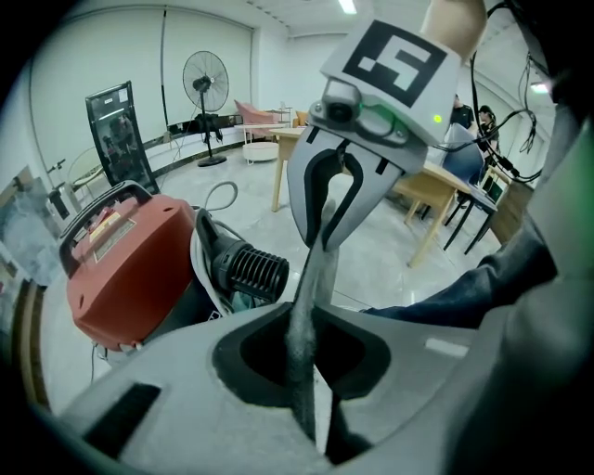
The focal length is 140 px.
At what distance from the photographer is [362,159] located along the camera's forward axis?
103 mm

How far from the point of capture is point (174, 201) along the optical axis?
137 mm

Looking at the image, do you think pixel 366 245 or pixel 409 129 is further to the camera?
pixel 366 245

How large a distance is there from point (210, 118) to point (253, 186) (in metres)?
1.769

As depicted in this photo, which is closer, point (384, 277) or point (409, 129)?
point (409, 129)

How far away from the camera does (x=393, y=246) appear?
2.390ft

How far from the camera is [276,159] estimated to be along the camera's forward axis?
1.760m

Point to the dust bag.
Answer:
(311, 270)

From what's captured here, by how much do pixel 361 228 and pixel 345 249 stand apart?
0.739ft

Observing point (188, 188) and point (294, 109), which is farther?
point (294, 109)

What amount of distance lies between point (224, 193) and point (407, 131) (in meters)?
1.209

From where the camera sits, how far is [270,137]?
264.5 centimetres

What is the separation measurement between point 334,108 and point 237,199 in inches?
40.48

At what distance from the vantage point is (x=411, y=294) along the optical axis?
51.1cm

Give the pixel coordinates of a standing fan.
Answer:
[206, 80]

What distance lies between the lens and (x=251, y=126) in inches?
47.98

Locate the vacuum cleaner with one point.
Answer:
(129, 270)

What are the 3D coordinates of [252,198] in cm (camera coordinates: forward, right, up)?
(100.1, -33.1, 25.6)

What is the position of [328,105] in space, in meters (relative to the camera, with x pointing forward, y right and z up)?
(0.079, 0.022, 0.093)

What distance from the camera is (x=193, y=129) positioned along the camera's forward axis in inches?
66.04
